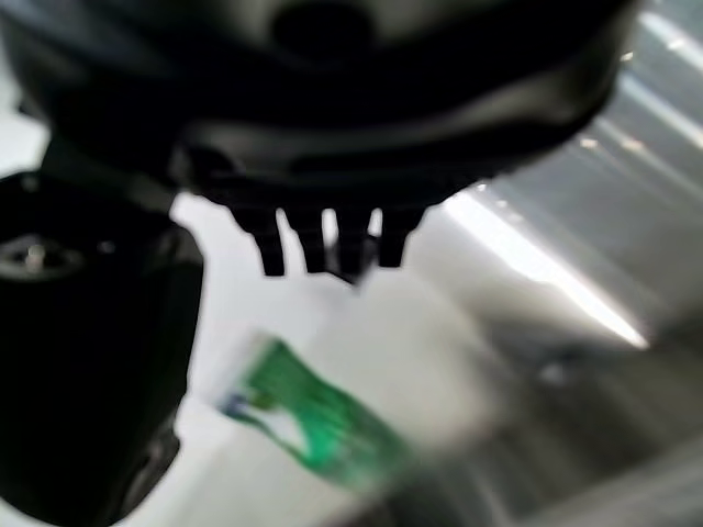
(1) quick q: pixel <190, 358> farther from cam than pixel <528, 115>?
Solution: Yes.
(2) Which is further off, pixel <576, 355> or pixel <122, 504>?
Solution: pixel <576, 355>
(3) Find the distance between pixel <224, 122> and the camera. Use cm. Number only.
Solution: 4.9
(4) Tell me the distance from the viewpoint to pixel <54, 171>. Use cm. Number only.
Solution: 6.2
(5) Tell me the distance from the viewpoint to pixel <662, 328>. Use cm. Number only.
Solution: 21.9
(6) Quick check: how far is pixel <528, 115> from pixel <224, 122> in cm? Number only.
Solution: 4.7
